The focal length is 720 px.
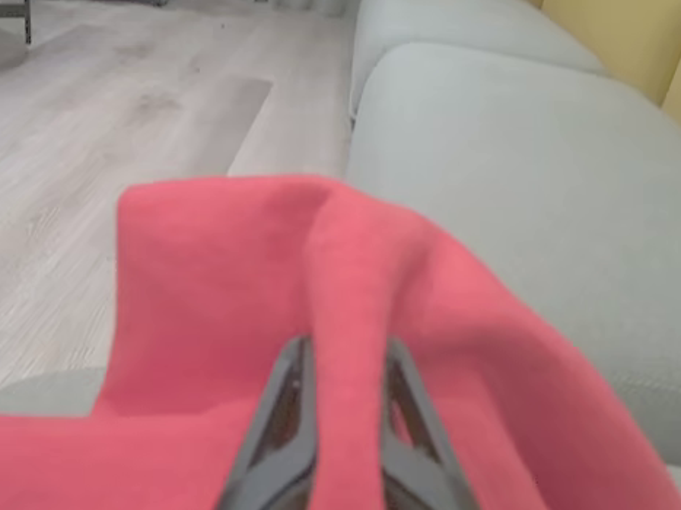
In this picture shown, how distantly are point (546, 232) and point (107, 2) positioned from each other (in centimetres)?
265.6

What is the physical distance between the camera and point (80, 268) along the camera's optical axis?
3.757 ft

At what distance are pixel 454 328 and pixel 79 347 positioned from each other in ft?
3.099

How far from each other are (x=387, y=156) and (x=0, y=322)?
58.2cm

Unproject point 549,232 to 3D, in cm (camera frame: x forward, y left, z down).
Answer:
(67.6, -19.7, -2.1)

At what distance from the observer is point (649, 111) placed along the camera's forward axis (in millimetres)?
1255

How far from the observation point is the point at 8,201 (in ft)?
4.252

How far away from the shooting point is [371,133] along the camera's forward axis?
3.435 feet

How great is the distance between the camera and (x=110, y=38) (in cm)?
240.6

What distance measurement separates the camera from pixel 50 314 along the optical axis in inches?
40.42

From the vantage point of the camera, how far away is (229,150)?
5.604 feet

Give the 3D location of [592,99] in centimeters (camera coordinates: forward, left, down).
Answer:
(119.4, -41.8, -25.6)

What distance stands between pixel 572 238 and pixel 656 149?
0.398 meters

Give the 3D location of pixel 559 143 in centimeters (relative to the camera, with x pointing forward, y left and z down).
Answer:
(91.1, -27.7, -14.0)

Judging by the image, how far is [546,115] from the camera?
1014 mm

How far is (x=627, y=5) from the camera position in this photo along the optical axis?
1.736 m
